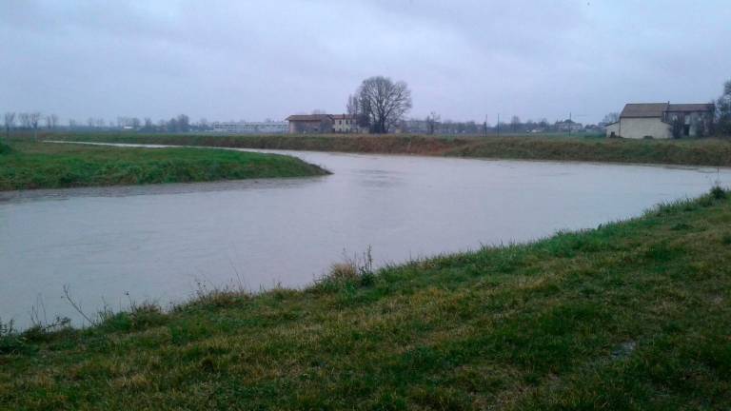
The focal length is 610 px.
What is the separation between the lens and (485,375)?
3.61 m

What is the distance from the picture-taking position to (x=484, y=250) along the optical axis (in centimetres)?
874

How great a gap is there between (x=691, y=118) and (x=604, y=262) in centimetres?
5796

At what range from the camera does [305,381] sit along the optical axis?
11.8 ft

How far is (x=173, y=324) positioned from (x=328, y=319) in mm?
1358

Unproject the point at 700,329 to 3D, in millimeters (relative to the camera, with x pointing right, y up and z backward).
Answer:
(2370, -880, -4332)

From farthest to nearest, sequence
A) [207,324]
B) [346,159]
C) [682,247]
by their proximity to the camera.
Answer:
[346,159] → [682,247] → [207,324]

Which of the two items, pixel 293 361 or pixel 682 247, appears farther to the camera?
pixel 682 247

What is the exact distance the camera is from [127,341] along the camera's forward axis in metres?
4.70

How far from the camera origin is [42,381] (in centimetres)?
377

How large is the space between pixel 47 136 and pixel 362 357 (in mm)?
81600

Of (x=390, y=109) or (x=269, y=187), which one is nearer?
(x=269, y=187)

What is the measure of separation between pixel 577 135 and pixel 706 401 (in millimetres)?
70416

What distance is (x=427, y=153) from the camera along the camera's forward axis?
50.3 meters

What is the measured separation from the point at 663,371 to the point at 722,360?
1.40 ft

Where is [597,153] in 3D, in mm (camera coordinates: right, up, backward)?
(16131, 3610, -42562)

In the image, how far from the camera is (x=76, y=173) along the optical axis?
22.0m

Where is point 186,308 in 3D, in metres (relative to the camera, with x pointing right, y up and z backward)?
(-1.77, -1.02, -6.02)

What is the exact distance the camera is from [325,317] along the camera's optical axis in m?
5.14

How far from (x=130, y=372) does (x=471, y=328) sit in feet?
7.71

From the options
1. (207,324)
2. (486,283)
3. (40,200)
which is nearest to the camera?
(207,324)

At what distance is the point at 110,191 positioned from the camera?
20344mm

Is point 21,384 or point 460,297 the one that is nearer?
point 21,384
